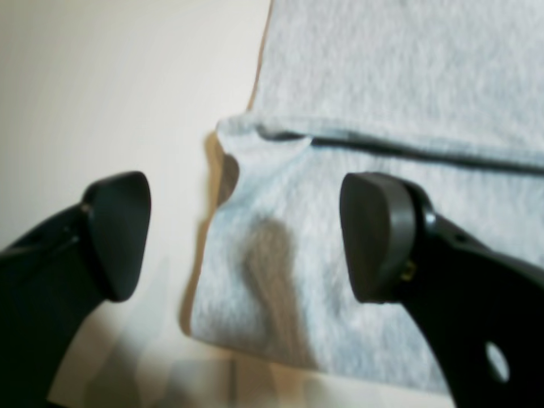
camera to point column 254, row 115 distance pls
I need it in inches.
7.3 inches.
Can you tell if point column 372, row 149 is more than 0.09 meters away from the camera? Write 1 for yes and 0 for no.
1
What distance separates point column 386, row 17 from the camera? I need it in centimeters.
18.6 centimeters.
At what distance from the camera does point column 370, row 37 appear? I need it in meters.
0.187 meters.
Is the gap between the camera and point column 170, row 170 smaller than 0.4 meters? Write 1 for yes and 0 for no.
1
